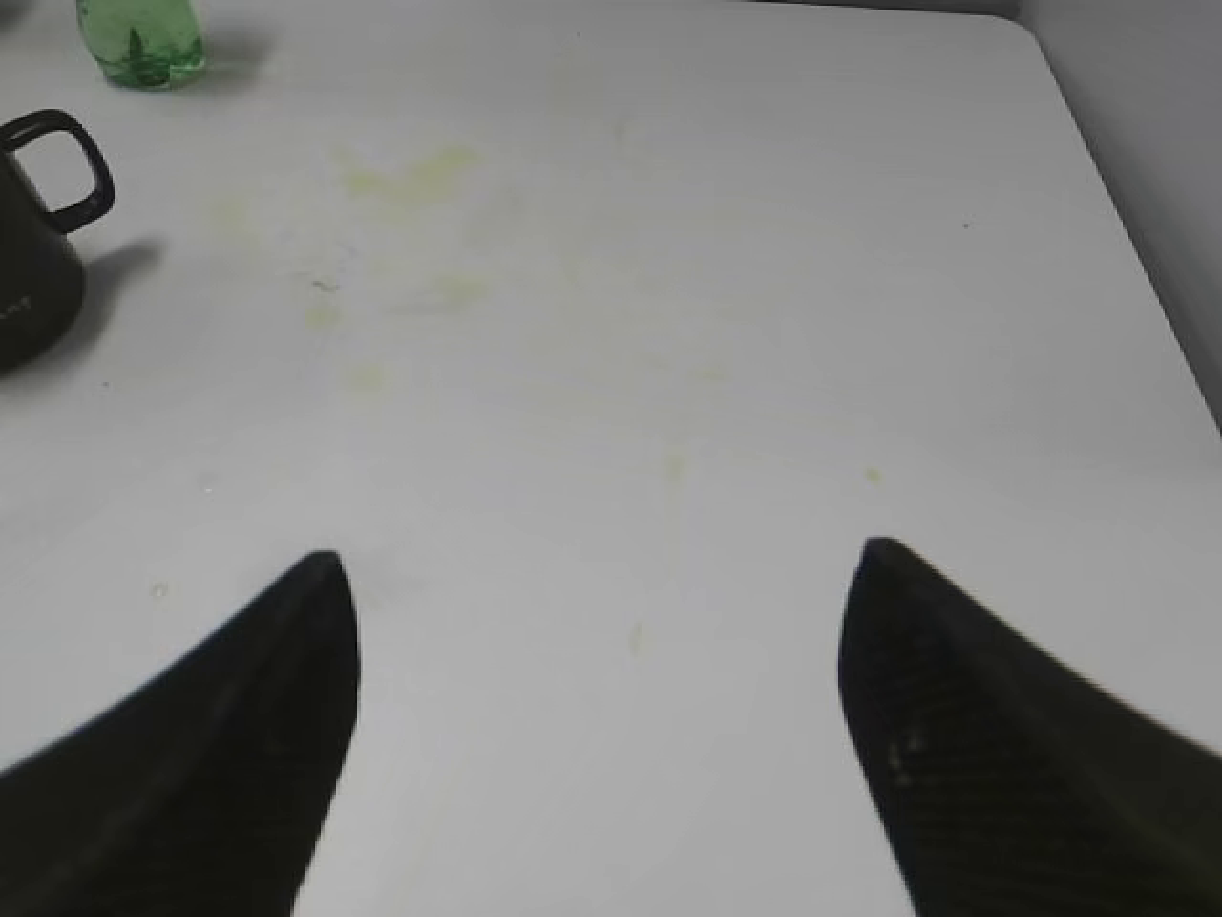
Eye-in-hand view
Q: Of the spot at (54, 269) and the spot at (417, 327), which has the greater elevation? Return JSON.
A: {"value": "spot at (54, 269)"}
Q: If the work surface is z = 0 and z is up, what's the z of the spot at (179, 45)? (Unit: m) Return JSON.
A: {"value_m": 0.018}
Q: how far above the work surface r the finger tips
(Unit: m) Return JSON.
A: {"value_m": 0.200}
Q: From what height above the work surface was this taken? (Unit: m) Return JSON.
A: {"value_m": 0.310}
